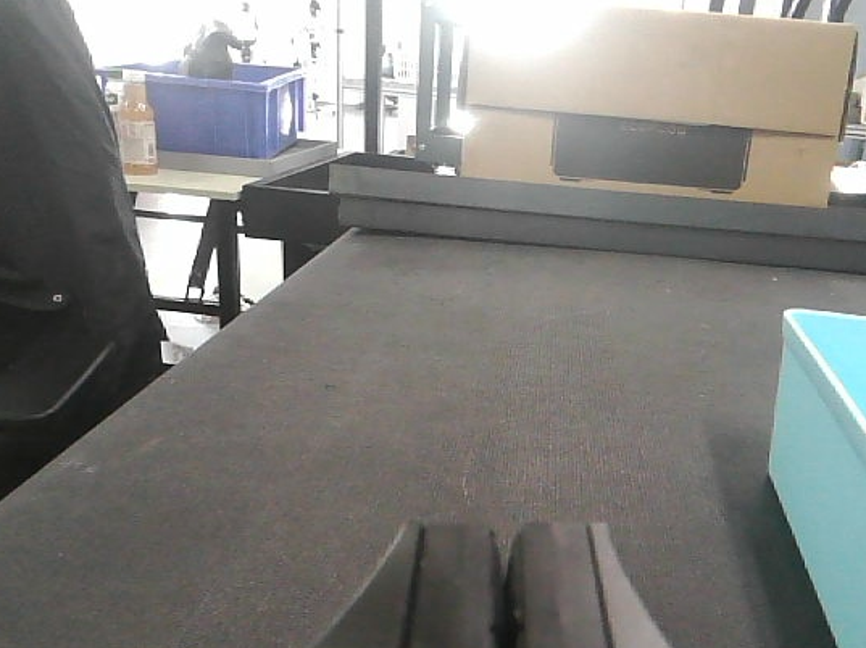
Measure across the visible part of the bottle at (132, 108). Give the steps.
Physical span ≈ 17.8 cm
Edges: (128, 71), (141, 175)
Span in the image = √((141 − 128)² + (175 − 71)²) = 105 px
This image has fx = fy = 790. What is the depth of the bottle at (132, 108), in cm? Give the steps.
Distance = focal length × physical span / span in the image = 790 × 17.8 / 105 = 133.9 cm
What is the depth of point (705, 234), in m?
0.94
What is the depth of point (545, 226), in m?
0.95
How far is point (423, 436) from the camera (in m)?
0.50
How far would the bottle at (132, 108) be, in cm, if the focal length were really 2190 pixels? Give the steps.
Distance = focal length × physical span / span in the image = 2190 × 17.8 / 105 = 371.3 cm
